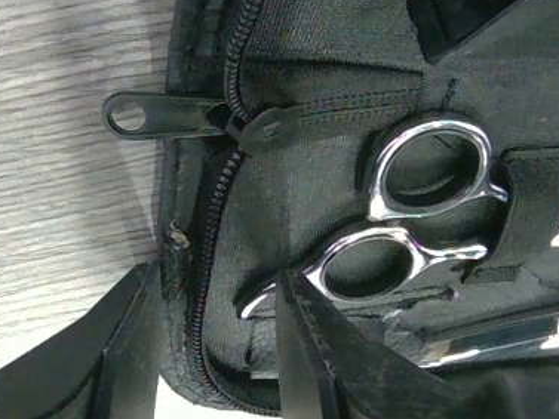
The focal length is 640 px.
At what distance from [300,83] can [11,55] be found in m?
0.05

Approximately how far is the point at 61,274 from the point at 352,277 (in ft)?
0.23

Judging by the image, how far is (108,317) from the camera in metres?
0.10

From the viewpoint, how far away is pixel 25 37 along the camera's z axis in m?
0.11

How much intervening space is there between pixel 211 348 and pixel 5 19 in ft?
0.31

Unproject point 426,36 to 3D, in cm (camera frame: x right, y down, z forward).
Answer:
(2.3, -2.8, 10.3)

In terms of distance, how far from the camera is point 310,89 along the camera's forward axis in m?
0.12

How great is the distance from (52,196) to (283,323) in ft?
0.18

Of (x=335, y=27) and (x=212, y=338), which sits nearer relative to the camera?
(x=335, y=27)

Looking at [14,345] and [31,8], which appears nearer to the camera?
[31,8]

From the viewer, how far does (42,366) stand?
81mm

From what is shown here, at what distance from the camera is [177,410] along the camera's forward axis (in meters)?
0.18

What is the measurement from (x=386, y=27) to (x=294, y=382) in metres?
0.07

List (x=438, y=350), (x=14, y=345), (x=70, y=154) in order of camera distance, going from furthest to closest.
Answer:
(x=438, y=350), (x=14, y=345), (x=70, y=154)

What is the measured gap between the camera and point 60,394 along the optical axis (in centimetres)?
7.0

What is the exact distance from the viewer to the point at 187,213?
0.14m

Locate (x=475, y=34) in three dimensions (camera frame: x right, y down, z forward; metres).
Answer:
(0.029, -0.026, 0.099)

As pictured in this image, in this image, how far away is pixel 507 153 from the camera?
15.0 cm

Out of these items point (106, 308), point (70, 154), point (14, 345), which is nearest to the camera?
point (106, 308)

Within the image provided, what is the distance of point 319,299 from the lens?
11.5 cm

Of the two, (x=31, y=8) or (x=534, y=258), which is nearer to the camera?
(x=31, y=8)

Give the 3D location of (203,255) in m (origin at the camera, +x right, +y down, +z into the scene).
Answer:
(-0.017, 0.010, 0.140)

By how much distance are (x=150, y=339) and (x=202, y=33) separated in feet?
0.18
